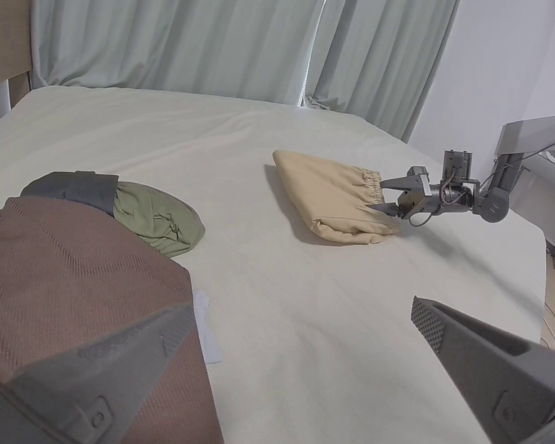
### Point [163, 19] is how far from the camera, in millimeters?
Approximately 741 mm.

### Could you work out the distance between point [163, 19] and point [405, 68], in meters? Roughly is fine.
Approximately 1.76 m.

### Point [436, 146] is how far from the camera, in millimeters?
Approximately 1807 mm.

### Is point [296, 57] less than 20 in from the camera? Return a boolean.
False

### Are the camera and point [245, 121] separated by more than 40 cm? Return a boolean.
True

